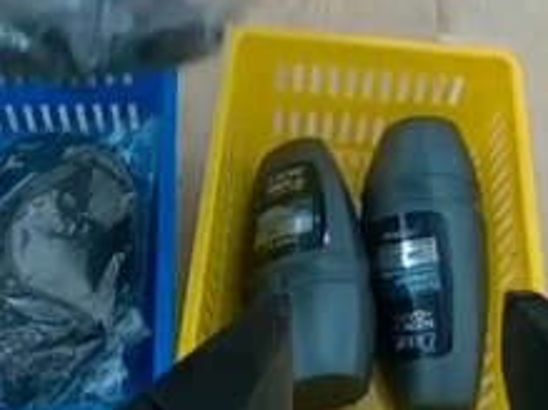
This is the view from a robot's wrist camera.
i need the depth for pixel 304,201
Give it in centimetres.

29.6 centimetres.

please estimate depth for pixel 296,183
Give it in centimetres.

30.4 centimetres.

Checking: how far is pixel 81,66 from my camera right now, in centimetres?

19.9 centimetres.

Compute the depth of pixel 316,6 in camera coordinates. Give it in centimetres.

39.8 centimetres.

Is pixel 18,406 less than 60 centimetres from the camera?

Yes.

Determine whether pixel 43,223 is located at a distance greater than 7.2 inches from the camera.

Yes.

